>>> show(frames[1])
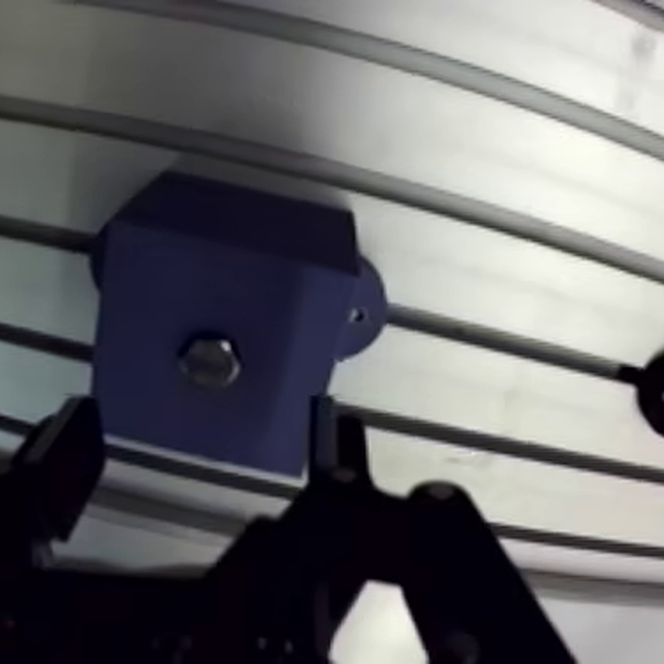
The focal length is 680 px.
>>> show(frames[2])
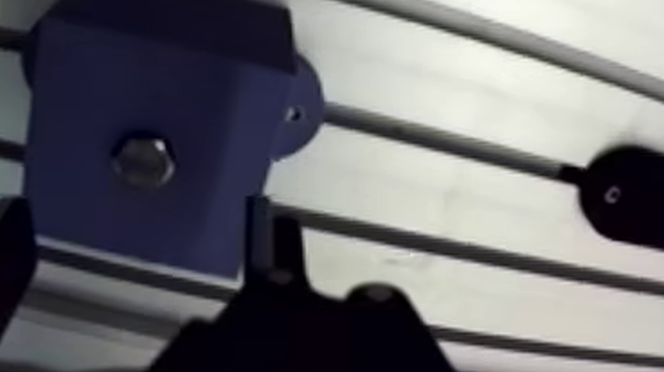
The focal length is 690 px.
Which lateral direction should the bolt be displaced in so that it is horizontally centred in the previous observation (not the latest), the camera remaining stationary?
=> Right.
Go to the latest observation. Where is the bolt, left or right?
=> Left.
